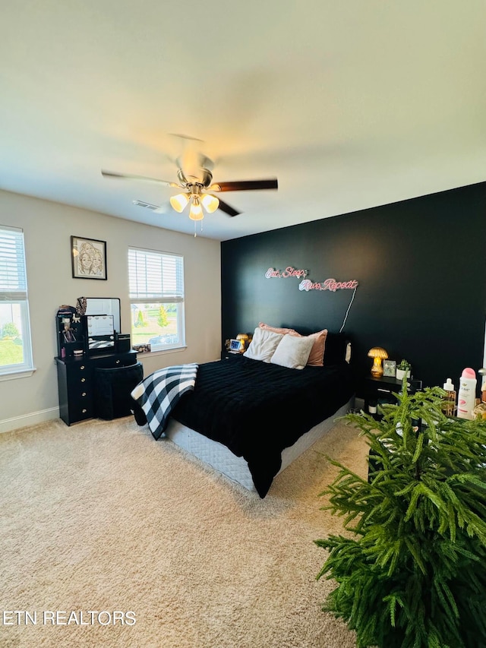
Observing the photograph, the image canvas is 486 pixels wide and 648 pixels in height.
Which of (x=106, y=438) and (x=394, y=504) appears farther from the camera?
(x=106, y=438)

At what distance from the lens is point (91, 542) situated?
1.63 metres

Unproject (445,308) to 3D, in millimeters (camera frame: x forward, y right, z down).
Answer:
(2959, 2243, -177)

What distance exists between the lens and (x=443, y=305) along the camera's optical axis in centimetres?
297

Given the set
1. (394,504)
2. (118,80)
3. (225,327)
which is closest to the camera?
(394,504)

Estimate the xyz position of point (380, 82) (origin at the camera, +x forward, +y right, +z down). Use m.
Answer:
(1.45, 0.74, -1.31)

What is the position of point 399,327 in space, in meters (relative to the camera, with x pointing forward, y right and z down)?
(3.28, 1.93, 0.05)

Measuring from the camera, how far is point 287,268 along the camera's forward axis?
4.29 m

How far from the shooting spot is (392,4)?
108 centimetres

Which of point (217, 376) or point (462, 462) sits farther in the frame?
point (217, 376)

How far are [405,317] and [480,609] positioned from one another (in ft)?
10.0

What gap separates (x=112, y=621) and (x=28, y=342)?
9.50 ft

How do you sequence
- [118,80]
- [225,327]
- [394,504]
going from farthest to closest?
[225,327] > [118,80] > [394,504]

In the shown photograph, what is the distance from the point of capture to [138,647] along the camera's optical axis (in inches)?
45.4

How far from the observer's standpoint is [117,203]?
3.21m

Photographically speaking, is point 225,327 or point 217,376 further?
point 225,327

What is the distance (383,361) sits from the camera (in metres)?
3.38

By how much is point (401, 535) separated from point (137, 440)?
2694mm

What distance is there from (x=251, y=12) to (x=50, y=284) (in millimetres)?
3278

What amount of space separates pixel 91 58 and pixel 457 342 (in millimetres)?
3787

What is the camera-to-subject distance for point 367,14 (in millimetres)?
1111

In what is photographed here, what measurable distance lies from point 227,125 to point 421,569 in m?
2.26

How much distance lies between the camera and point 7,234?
9.63 feet
